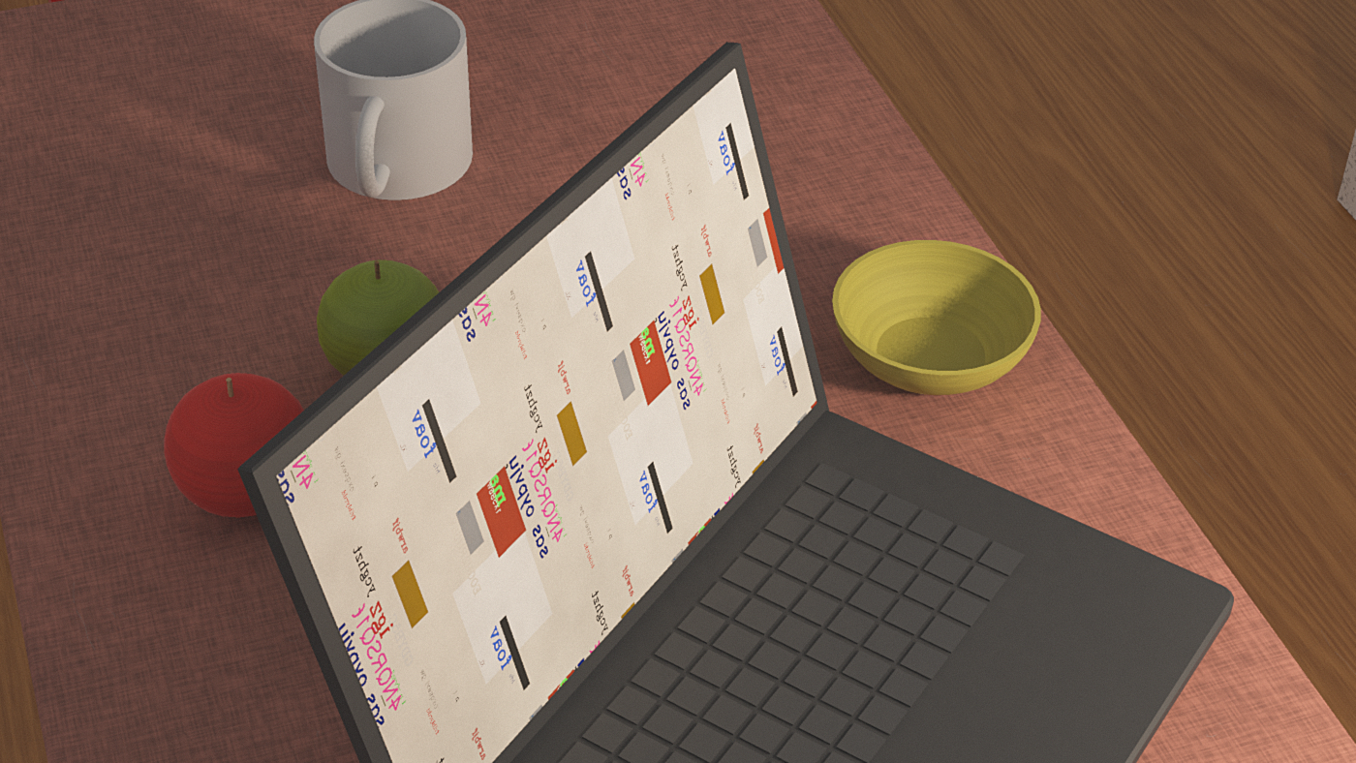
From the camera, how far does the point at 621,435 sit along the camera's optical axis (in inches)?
40.25

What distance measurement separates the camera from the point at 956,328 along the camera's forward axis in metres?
1.221

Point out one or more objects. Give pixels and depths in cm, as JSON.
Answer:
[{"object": "mug", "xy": [394, 114], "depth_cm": 126.2}]

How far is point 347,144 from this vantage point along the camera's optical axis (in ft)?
4.215

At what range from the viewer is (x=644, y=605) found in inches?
41.61

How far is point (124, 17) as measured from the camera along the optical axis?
143.3 cm

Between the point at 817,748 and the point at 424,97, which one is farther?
the point at 424,97

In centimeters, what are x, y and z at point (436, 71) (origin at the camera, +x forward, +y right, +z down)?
(125.5, -13.2, -16.9)

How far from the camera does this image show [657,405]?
40.99 inches

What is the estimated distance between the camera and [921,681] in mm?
1029

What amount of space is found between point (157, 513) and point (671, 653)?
268 millimetres

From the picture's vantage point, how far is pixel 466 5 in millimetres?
1450

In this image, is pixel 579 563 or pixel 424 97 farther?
pixel 424 97

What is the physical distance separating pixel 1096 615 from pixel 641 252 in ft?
0.887

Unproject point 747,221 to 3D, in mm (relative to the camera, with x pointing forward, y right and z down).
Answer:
(1078, 32, -75)

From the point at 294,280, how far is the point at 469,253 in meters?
0.096

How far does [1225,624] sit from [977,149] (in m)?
1.662

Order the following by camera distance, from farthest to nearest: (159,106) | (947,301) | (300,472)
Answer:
(159,106), (947,301), (300,472)
